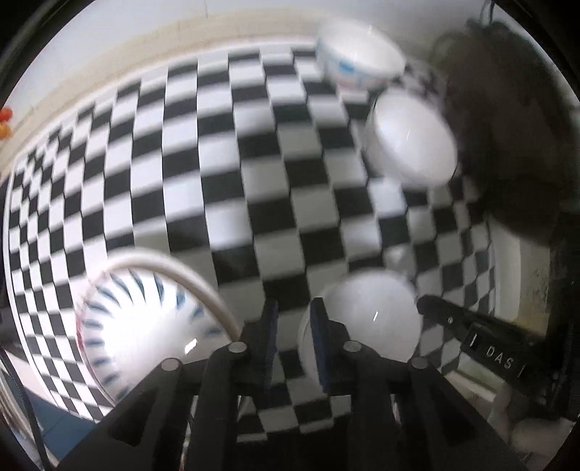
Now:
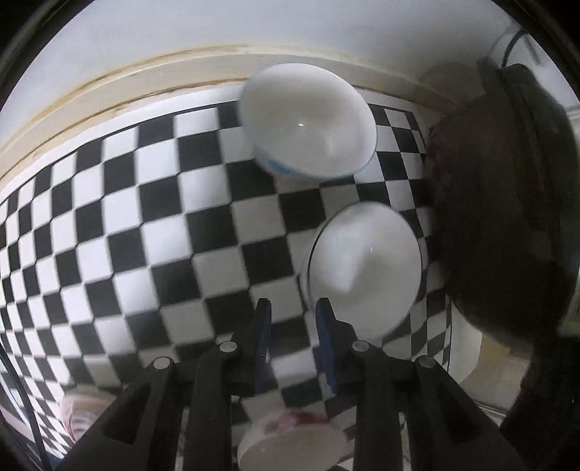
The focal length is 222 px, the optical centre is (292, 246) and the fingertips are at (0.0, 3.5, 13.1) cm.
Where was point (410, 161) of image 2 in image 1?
[434, 99]
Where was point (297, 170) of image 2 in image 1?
[358, 65]
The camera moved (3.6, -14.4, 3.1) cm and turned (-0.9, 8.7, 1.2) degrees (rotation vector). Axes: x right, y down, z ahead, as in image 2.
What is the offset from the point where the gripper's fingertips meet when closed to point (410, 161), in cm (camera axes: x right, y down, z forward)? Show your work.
Match in image 1: (434, 99)
Lens distortion: too large to triangulate
Depth ≈ 25.1 cm
Right of the camera ≈ 15.8 cm
Down from the camera ≈ -11.4 cm
Offset = (right, down, depth) − fingertips = (15.8, -11.4, 25.1) − (0.0, 3.5, 13.1) = (15.8, -14.9, 12.0) cm
Would the fingertips close on that exact spot? no
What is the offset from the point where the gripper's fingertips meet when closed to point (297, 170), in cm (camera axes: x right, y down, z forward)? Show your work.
Match in image 1: (358, 65)
Lens distortion: too large to triangulate
Depth ≈ 14.1 cm
Right of the camera ≈ 0.3 cm
Down from the camera ≈ -5.1 cm
Offset = (right, down, depth) − fingertips = (0.3, -5.1, 14.1) − (0.0, 3.5, 13.1) = (0.3, -8.6, 1.0) cm
Would the fingertips close on that exact spot? no
